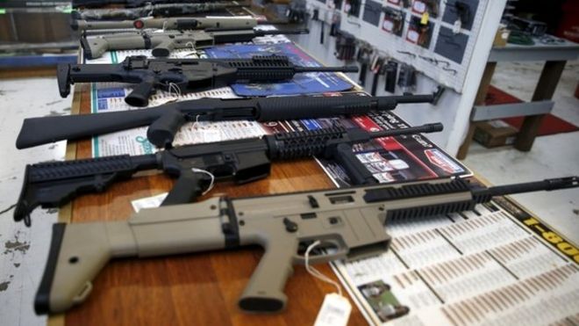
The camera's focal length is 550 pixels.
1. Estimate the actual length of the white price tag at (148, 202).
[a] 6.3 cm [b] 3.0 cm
[a] 6.3 cm
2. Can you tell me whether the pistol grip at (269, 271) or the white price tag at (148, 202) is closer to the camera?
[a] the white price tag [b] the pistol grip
[b] the pistol grip
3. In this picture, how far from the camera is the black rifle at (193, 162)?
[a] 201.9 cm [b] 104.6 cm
[b] 104.6 cm
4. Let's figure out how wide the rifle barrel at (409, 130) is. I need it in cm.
1.5 cm
